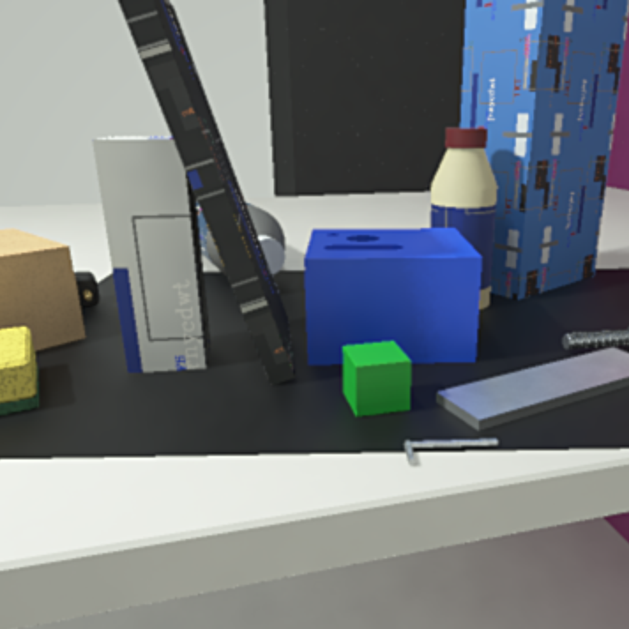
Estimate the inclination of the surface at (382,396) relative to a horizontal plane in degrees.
90°.
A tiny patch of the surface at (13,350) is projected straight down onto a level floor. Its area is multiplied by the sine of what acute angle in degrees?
90°.
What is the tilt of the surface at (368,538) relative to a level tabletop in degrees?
90°.
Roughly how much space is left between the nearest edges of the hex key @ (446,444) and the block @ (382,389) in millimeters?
33 mm.
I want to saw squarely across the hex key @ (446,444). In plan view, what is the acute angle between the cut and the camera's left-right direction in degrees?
88°.
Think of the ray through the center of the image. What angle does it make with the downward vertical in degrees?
72°.
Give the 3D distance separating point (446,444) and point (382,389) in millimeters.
45 mm.
